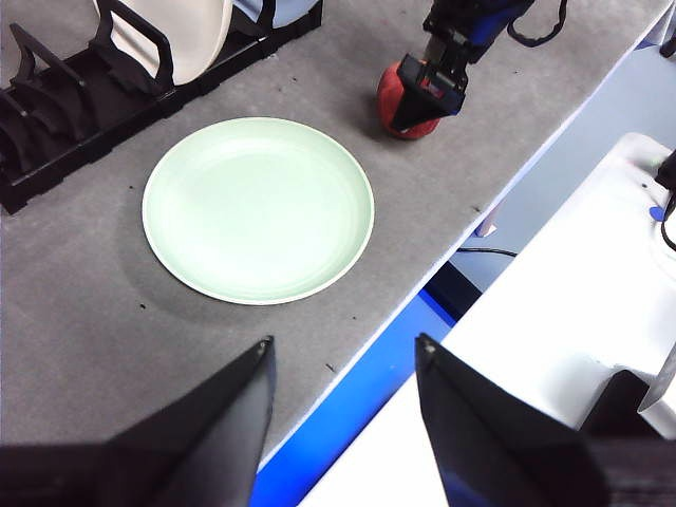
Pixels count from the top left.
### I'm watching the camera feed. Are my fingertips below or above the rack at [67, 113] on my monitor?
below

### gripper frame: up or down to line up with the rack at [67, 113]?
up

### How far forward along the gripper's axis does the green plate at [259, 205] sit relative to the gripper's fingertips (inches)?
12.4 in

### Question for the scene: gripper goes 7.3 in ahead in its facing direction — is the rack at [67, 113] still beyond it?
yes

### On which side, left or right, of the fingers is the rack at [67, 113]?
left

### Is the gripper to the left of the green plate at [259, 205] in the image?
no

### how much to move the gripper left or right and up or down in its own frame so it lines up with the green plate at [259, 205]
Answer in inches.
left by 3.1 in; down by 1.6 in

